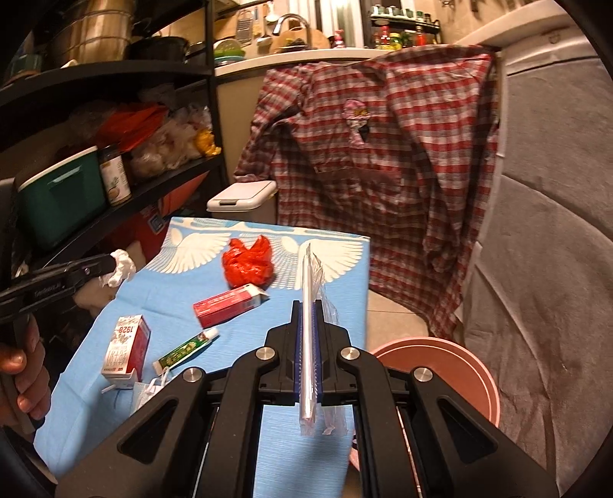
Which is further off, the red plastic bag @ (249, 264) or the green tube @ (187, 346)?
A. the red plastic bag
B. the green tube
A.
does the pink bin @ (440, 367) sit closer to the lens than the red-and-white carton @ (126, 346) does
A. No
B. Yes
A.
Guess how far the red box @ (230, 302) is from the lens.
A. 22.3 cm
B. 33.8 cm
B.
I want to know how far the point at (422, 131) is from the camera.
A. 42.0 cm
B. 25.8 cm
A.
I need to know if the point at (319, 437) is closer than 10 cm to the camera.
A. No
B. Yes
A.
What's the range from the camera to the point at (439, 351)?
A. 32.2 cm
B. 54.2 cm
A.
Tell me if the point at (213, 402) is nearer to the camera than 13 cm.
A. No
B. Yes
B.
